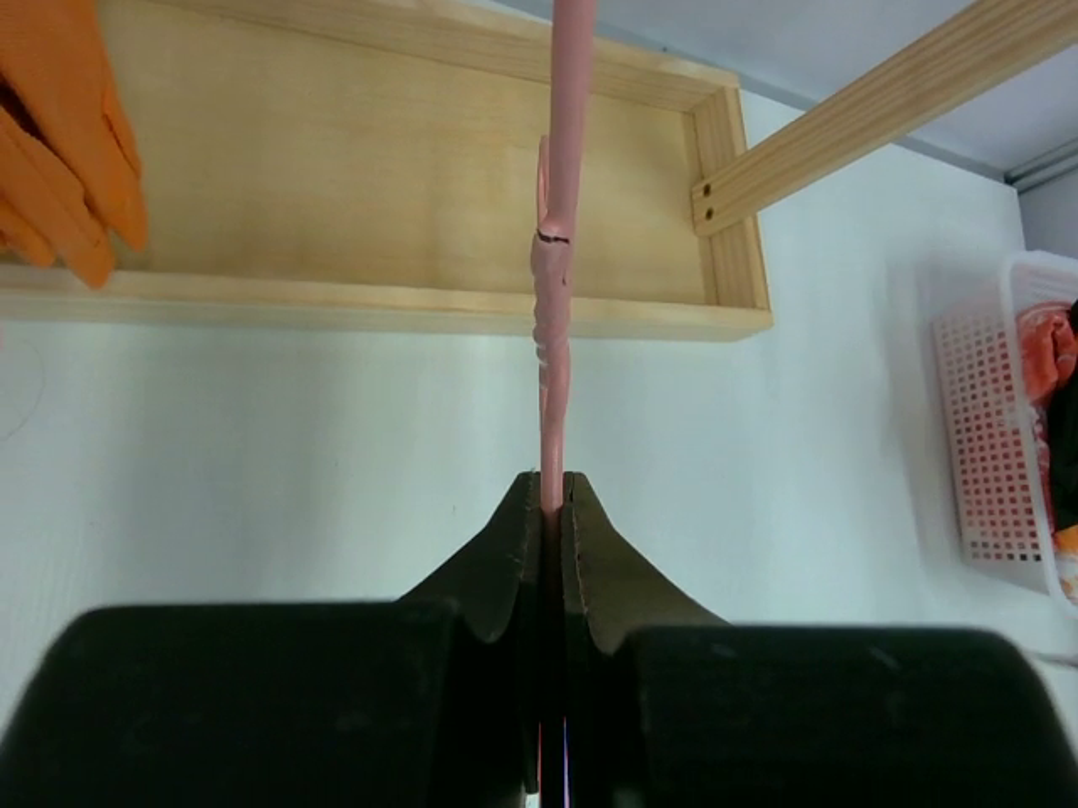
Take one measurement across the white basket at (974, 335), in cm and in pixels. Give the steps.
Physical size ≈ 29.7 cm
Opposite edges: (1005, 266), (1005, 578)
Size in pixels = 578 - 266 = 312 px
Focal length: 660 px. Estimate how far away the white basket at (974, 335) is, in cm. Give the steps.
Depth = focal length · physical size / size in pixels = 660 · 29.7 / 312 = 62.8 cm
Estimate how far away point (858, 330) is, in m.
0.670
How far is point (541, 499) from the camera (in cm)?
12.7
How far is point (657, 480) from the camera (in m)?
0.536
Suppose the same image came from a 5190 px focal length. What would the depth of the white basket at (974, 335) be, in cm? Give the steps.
Depth = focal length · physical size / size in pixels = 5190 · 29.7 / 312 = 494.0 cm
